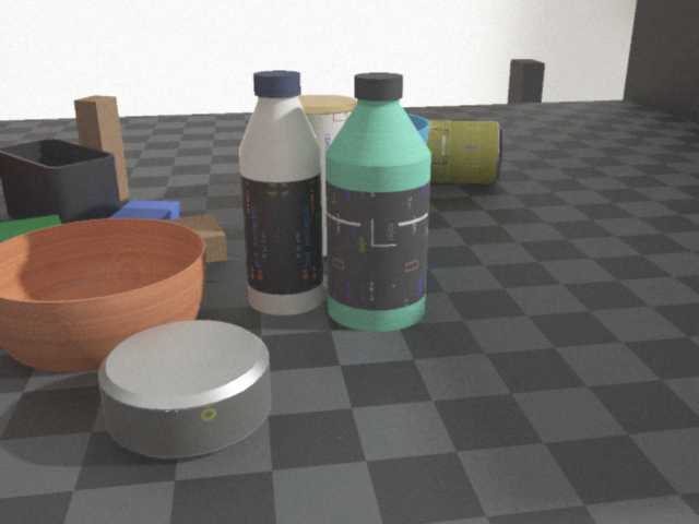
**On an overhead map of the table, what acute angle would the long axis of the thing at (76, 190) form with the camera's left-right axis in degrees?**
41

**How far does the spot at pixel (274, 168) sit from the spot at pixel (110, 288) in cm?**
16.3

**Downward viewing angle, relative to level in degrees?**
22

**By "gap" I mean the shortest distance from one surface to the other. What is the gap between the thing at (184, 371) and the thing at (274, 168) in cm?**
7.6

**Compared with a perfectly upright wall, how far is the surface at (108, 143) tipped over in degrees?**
0

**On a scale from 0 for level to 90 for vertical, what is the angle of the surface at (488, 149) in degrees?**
69

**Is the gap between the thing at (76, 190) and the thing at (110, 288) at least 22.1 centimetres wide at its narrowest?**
nope

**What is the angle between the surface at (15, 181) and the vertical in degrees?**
0

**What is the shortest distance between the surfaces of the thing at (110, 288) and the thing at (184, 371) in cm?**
1.6

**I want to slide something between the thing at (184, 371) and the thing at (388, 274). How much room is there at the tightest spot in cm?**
8.4

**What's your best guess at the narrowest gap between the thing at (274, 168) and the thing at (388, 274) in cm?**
0.6

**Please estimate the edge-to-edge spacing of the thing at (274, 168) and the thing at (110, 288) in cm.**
2.7

